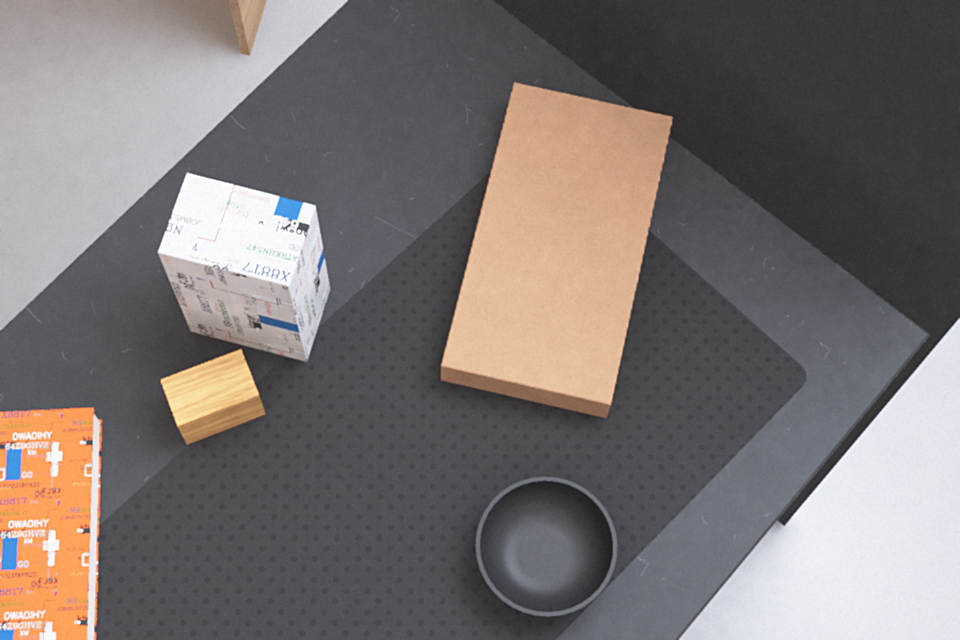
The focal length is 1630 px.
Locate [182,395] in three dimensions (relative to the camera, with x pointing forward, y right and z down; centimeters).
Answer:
(120.3, -22.0, 5.6)

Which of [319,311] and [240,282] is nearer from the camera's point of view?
[240,282]

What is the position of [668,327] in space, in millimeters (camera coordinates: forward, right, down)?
(1282, 149, 6)

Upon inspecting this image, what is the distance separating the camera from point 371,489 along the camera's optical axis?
4.037 feet

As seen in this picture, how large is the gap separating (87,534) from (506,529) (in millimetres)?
307

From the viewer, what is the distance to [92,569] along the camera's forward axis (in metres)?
1.19

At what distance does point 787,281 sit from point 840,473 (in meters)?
0.97

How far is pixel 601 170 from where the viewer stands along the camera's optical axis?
1.29m

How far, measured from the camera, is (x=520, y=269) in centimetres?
125.8

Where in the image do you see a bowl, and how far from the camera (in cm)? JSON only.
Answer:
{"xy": [546, 546], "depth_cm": 121.4}

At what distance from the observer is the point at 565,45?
5.185ft

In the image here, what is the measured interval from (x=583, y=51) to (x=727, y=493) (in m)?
0.52

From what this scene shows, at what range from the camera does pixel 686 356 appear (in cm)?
127.3

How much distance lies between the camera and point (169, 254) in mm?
1122

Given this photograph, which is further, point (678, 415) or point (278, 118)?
point (278, 118)

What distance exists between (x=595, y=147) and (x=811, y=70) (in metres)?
0.19

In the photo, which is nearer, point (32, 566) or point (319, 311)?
point (32, 566)

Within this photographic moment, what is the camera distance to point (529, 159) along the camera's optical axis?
50.85 inches
